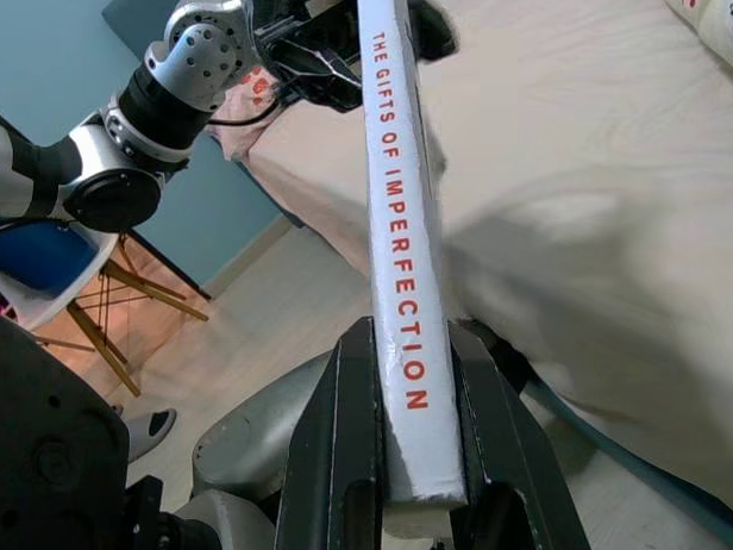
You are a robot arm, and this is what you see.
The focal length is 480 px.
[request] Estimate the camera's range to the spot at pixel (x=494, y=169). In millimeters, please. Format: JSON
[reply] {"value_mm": 527}
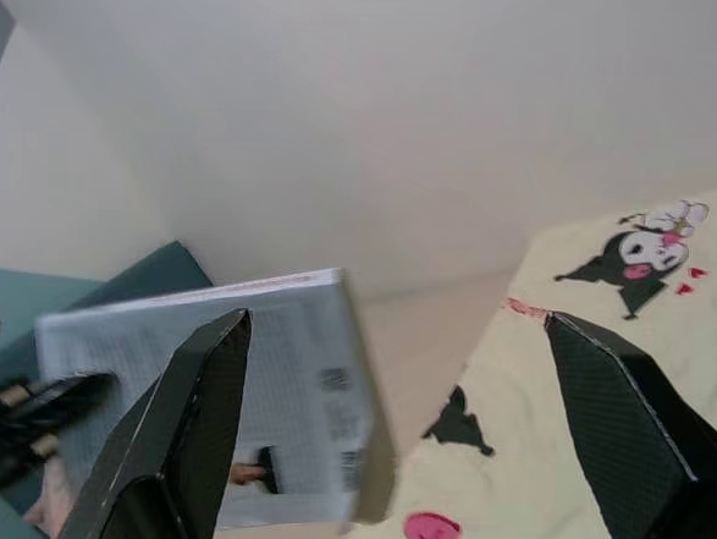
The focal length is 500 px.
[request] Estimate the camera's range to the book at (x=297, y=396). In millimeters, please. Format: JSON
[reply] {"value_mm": 294}
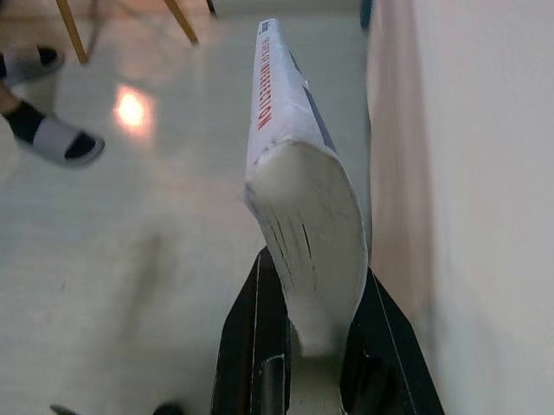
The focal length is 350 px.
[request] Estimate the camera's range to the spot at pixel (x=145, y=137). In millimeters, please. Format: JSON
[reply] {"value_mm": 957}
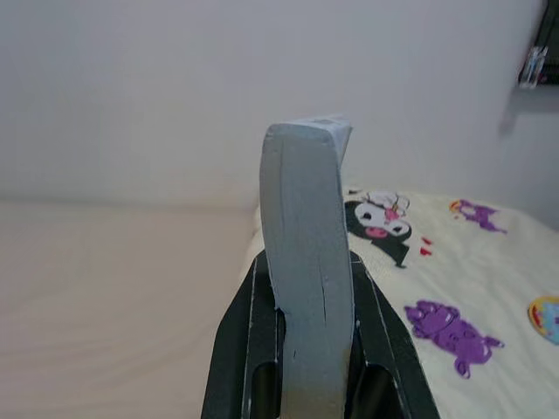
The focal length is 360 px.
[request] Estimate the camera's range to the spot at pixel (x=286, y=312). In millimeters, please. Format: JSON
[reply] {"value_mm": 70}
